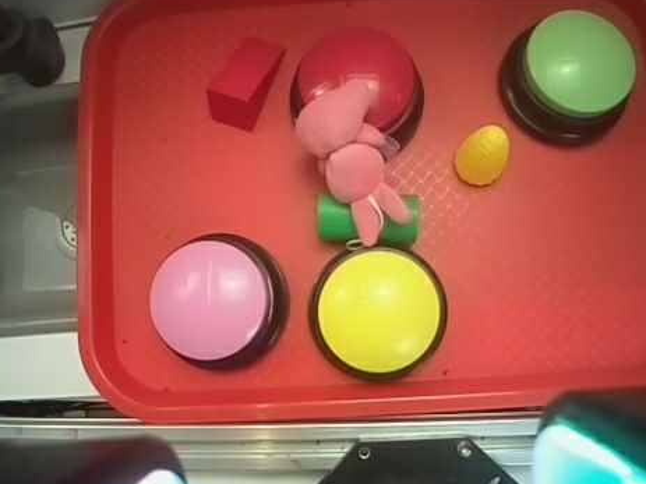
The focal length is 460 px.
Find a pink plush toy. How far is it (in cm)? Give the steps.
Position in the image: (349, 147)
Edges: (322, 95), (401, 222)
Span in pixels = √((401 - 322)² + (222 - 95)²) = 150 px
Physical span ≈ 8.2 cm
Depth = focal length × physical span / span in pixels = 460 × 8.2 / 150 = 25.1 cm
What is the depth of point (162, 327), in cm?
27.2
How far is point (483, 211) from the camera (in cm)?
30.8
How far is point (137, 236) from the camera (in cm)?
30.5
